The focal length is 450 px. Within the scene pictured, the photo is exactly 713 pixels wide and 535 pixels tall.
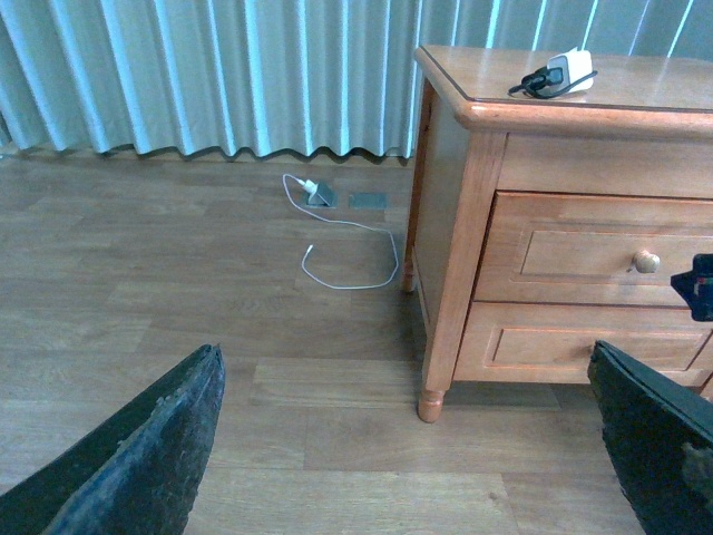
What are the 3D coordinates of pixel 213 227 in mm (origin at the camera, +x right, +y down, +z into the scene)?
(-400, -129, 1244)

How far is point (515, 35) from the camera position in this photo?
148.2cm

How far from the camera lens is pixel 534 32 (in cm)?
147.2

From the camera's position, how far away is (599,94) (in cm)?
46.7

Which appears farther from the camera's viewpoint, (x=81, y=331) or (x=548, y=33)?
(x=548, y=33)

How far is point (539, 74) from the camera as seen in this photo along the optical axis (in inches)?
17.19

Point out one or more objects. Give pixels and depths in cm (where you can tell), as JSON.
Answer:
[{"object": "curtain", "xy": [222, 79], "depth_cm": 152.9}, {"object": "thin white cable", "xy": [362, 226]}]

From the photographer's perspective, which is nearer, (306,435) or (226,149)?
(306,435)

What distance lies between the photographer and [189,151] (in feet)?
5.457

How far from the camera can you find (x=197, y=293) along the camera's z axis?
996 millimetres

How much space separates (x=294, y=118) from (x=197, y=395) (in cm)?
167.1

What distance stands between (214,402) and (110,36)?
1.721 metres

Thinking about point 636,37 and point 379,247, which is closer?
point 379,247

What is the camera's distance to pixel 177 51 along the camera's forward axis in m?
1.490

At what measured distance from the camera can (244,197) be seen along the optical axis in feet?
4.665

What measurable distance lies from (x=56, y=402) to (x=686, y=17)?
1978 millimetres

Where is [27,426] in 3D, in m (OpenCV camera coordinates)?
(-0.521, 0.241, 0.697)

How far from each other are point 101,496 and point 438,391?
65.2 cm
